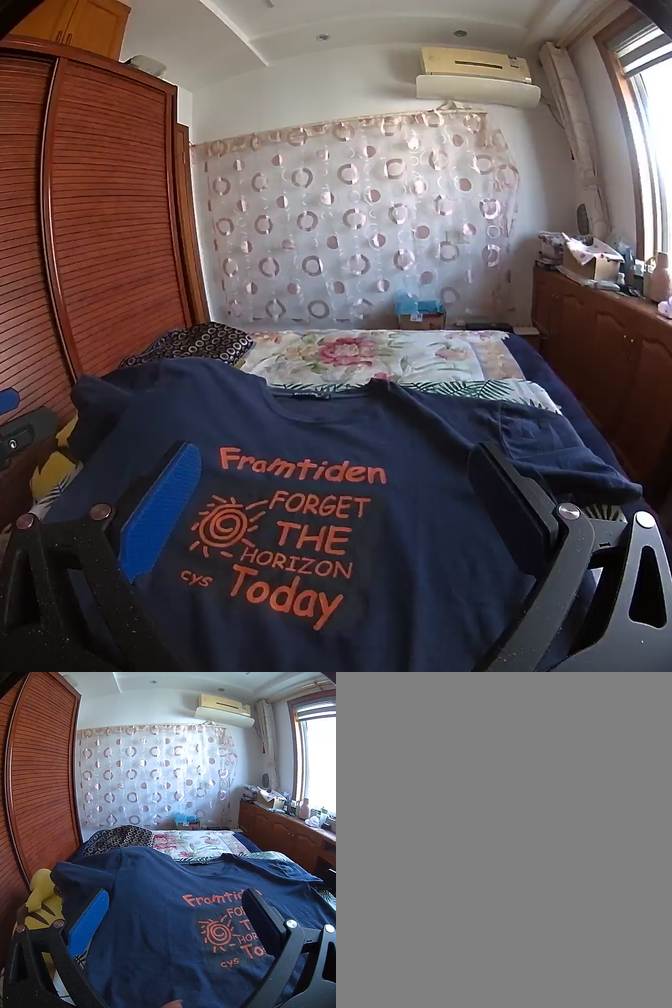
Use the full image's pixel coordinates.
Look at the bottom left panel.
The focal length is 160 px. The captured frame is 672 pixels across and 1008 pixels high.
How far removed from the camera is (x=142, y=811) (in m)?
2.061

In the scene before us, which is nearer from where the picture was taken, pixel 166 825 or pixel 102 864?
pixel 102 864

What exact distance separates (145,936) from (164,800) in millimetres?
1931

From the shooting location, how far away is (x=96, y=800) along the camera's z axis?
6.399ft

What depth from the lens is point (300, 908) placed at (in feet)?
0.811

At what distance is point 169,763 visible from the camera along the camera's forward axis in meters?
1.875

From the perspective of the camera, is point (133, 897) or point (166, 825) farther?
point (166, 825)

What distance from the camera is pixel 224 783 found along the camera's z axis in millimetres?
2005

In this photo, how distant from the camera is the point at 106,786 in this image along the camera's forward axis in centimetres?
190.0

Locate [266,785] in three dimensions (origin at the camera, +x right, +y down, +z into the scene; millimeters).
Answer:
(1414, -810, 1905)

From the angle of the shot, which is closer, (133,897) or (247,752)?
(133,897)

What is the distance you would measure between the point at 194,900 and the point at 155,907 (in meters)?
0.086

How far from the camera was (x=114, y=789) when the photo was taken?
1.928 meters

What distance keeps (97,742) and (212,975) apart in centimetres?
232.4

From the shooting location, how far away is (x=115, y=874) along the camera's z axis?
29.9cm

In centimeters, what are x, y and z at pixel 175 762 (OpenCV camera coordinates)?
(8.5, -98.8, 187.2)

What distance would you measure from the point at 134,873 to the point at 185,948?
0.571 feet
